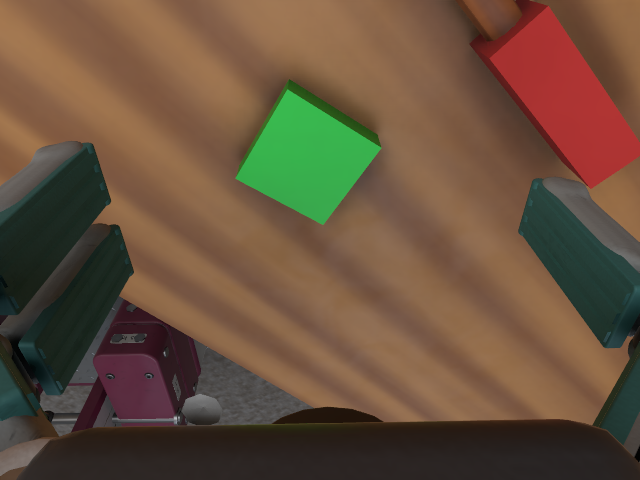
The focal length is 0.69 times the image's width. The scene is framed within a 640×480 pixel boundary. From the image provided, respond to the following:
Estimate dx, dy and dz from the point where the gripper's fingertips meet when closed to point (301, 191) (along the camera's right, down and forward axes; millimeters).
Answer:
(-8, -12, 60)

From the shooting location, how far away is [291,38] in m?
0.17

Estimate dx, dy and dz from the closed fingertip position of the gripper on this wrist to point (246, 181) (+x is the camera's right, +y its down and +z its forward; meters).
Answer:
(-0.031, -0.015, 0.057)

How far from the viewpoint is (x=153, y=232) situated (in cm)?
22.1

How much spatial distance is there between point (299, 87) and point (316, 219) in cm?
5.7

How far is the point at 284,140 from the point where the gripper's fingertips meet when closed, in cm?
5.8

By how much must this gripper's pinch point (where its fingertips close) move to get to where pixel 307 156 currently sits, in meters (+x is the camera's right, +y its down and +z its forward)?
(-0.005, -0.025, 0.051)

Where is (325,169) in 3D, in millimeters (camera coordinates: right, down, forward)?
(2, -29, 187)

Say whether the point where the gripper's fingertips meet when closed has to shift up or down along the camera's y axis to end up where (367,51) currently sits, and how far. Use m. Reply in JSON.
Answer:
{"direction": "up", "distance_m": 0.064}

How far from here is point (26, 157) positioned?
0.20 m

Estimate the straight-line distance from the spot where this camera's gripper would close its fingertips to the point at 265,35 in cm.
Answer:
8.1

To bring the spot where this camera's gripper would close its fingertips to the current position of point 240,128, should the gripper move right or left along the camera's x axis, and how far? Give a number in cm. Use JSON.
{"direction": "left", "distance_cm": 3.4}

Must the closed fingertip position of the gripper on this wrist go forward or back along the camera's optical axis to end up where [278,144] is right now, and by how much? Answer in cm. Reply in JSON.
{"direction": "forward", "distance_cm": 4.8}

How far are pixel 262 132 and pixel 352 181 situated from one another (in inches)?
1.68

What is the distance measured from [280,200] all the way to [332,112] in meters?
0.04

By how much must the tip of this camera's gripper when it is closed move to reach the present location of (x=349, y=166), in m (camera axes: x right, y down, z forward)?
(0.012, -0.021, 0.054)

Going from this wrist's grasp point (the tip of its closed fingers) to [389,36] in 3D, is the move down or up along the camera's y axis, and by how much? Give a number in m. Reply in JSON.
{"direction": "up", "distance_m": 0.068}

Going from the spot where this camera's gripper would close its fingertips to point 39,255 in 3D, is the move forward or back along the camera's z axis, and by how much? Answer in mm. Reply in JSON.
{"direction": "back", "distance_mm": 35}

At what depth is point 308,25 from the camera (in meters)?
0.17

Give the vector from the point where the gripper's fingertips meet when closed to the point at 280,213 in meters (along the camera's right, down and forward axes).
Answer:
(-0.019, -0.003, 0.083)
